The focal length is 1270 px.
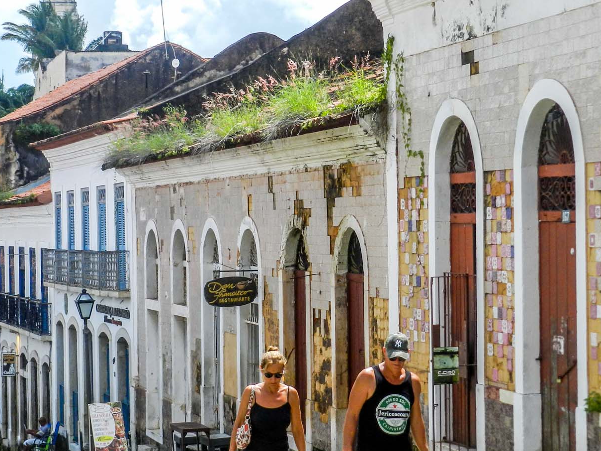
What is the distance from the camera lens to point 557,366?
9931 mm

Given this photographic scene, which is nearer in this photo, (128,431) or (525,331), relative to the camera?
(525,331)

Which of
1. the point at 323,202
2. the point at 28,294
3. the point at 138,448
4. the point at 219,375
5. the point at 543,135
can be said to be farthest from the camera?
the point at 28,294

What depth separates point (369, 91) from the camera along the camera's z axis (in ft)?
41.8

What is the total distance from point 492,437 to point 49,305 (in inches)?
822

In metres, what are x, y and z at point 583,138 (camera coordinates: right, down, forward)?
(2.04, -0.63, 9.27)

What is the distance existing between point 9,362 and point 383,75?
2149 cm

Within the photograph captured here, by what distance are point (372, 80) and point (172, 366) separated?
8.75 metres

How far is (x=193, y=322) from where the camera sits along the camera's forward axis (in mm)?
19466

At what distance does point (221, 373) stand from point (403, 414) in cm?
1092

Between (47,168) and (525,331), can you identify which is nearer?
(525,331)

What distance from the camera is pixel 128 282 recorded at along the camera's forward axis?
2333cm

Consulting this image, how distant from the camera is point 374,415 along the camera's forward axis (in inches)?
288

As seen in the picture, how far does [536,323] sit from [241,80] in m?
12.5

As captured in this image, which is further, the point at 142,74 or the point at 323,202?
the point at 142,74

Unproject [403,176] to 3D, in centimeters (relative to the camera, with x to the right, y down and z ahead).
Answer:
(98, -47, 1224)

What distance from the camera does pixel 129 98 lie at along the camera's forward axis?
33410 millimetres

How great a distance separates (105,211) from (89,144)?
149 cm

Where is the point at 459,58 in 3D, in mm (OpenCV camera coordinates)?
(1365, -1435, 11056)

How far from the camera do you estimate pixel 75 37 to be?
233 feet

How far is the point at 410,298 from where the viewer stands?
1211 cm

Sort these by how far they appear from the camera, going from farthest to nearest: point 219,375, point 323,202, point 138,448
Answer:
point 138,448 > point 219,375 > point 323,202

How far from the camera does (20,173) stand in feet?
116
